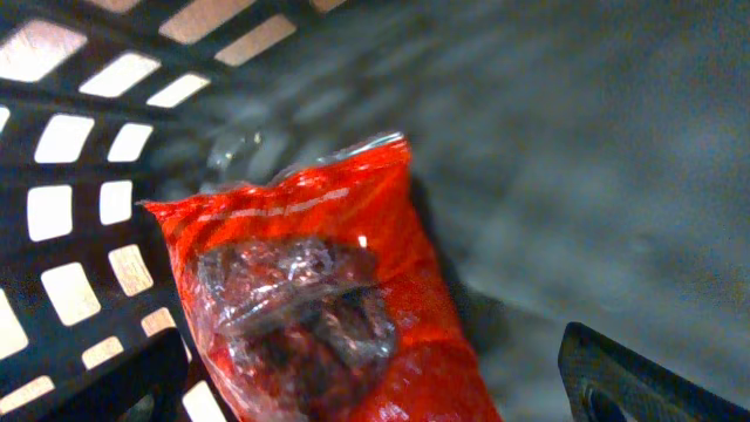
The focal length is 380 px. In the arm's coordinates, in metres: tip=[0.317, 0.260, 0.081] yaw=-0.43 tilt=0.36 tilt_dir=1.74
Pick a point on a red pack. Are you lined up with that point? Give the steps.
Red pack: at (332, 344)
Spot straight below the gripper: (397, 290)
Error right in the image ≈ -0.021 m
Error up in the image ≈ -0.019 m
Image right, in the arm's axes = (cos(yaw), sin(yaw)) = (cos(-0.43), sin(-0.43)) = (0.909, -0.417)
Image up, in the arm's axes = (-sin(yaw), cos(yaw)) = (0.417, 0.909)
Move = error right × image right + error up × image up = -0.021 × (0.909, -0.417) + (-0.019) × (0.417, 0.909) = (-0.027, -0.009) m
New position = tip + move = (0.317, 0.260) + (-0.027, -0.009) = (0.290, 0.251) m
Length of the move = √((-0.027)² + (-0.009)²) = 0.028 m
Lined up (within 0.02 m)? 0.028 ≥ 0.02, so no
